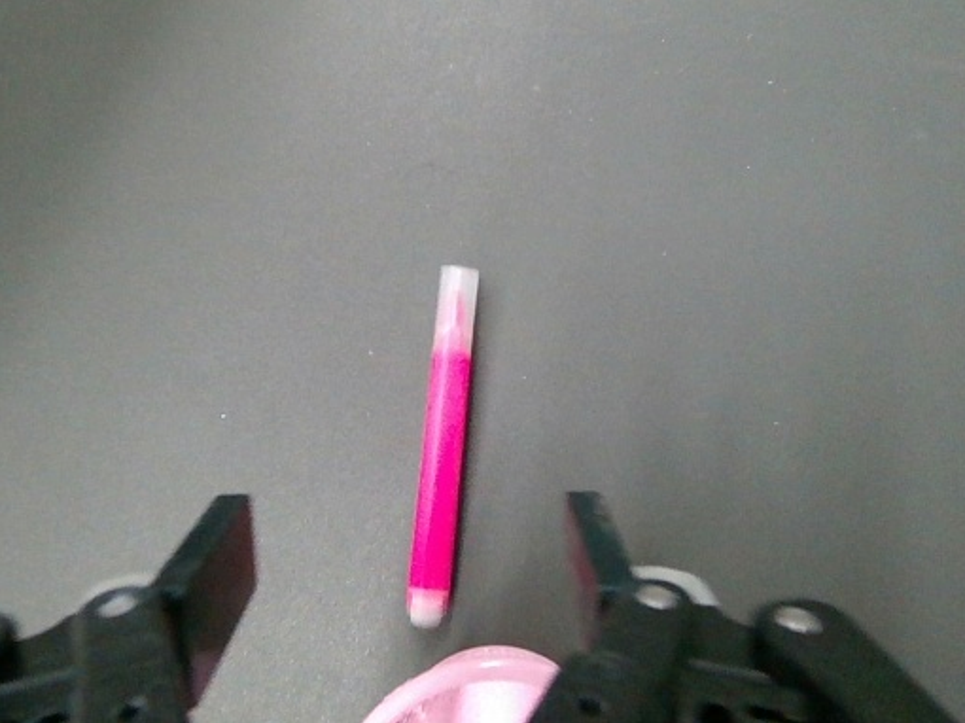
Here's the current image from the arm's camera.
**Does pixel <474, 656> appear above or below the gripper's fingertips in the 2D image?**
below

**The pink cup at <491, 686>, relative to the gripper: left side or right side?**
right

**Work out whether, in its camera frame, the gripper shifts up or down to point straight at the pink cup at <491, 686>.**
down

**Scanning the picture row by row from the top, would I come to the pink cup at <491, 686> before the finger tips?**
no

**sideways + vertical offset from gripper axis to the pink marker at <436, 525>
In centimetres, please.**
right 0.2 centimetres, then down 4.1 centimetres

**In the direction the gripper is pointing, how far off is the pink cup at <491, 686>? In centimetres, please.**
1.2 centimetres

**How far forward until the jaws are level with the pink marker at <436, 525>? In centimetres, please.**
11.1 centimetres

